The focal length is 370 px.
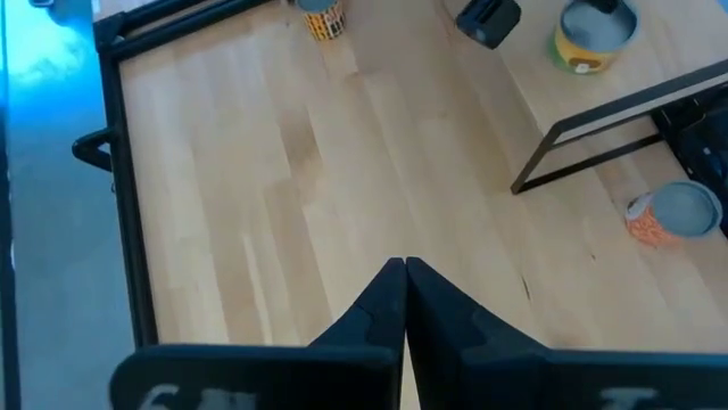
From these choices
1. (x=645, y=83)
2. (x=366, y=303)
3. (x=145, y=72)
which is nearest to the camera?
(x=366, y=303)

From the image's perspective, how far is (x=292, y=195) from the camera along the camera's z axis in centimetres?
52.2

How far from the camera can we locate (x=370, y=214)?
49.6 cm

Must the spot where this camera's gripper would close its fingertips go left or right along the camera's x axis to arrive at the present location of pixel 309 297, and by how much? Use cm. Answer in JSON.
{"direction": "left", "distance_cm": 8.5}

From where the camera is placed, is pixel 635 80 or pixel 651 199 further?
pixel 651 199

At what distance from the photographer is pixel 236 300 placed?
49.6cm

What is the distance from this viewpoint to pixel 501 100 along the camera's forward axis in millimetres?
508

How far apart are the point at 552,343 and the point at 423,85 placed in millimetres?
375

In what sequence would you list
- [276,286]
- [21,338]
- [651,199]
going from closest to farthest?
1. [651,199]
2. [276,286]
3. [21,338]

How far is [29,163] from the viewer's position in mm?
1703

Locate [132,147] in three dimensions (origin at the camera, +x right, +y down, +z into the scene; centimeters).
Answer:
(-37.7, -9.9, 58.6)

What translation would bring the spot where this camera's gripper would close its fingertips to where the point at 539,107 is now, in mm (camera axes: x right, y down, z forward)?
(152, -114, 234)

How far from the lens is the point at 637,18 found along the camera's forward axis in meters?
0.31

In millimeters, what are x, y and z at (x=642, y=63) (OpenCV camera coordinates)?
(256, -136, 339)

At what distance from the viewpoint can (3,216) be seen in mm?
1639

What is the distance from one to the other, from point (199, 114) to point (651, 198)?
619 mm

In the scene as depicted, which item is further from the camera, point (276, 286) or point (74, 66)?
point (74, 66)

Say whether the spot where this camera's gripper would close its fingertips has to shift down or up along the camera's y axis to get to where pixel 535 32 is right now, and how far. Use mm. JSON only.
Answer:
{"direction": "up", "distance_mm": 195}

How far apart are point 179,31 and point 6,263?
65.12 inches

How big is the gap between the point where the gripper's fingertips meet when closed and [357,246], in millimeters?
381

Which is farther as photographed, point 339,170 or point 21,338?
point 21,338

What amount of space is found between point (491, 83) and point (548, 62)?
0.545 feet

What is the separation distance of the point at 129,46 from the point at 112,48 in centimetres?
3.1

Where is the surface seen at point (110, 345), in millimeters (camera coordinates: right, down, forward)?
(-990, 526, 1407)

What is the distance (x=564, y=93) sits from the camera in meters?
0.34

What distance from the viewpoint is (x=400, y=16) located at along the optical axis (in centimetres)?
56.8

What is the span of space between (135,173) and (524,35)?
0.57 metres
